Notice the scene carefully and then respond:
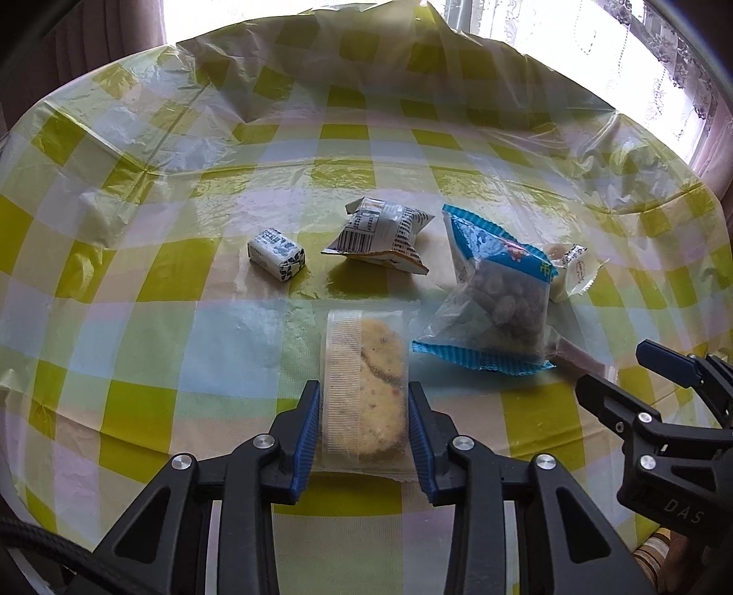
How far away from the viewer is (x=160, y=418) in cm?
11.3

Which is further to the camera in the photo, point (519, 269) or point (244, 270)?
point (244, 270)

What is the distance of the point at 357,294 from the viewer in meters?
0.159

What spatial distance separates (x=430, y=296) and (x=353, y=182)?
12.7 cm

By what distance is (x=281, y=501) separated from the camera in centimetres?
6.3

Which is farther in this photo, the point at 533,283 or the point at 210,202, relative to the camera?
the point at 210,202

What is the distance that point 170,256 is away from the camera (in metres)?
0.169

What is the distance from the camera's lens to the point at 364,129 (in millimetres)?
291

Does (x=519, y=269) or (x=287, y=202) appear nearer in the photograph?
(x=519, y=269)

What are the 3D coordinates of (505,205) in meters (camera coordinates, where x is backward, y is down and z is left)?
(-0.224, -0.103, -0.134)

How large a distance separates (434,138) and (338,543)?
390mm

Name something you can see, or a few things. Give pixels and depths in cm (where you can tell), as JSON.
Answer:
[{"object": "clear-wrapped cookie", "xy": [367, 385]}, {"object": "checked tabletop", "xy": [138, 321], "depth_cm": 14.1}, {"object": "blue-edged snack bag", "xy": [497, 293], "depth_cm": 11.9}]

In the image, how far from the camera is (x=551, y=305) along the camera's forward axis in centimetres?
16.5

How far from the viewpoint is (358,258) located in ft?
0.543

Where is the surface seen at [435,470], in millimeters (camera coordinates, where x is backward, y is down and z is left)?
(-69, 43, -21)

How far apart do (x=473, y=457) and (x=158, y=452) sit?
0.143 meters

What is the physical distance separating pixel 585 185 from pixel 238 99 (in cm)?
50.3

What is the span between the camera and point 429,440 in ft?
0.259
